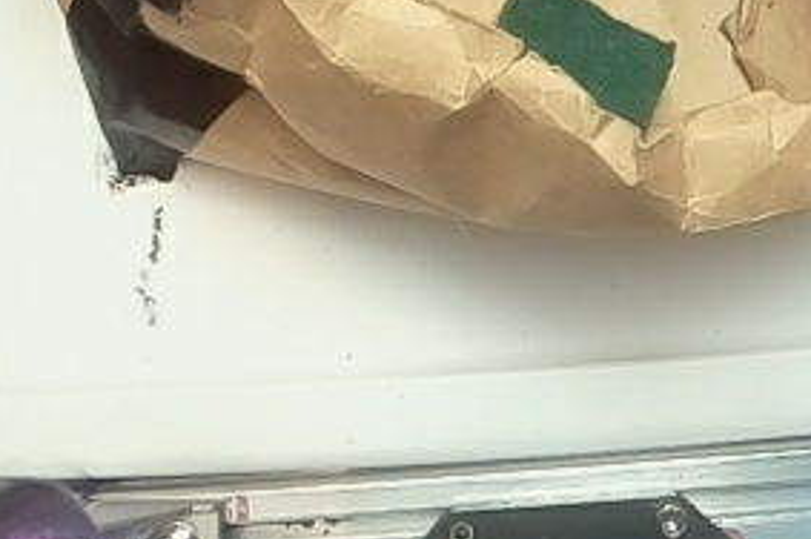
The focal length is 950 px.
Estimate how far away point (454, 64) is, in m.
0.186
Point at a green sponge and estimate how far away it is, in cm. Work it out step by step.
Position in the image: (588, 47)
Endpoints: (506, 0), (663, 90)
Apparent span = √((663 - 506)² + (90 - 0)²) = 181 px
Real span ≈ 5.3 cm
Depth = focal length · real span / apparent span = 950 · 5.3 / 181 = 27.8 cm
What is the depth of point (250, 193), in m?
0.296
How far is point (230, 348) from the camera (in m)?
0.292
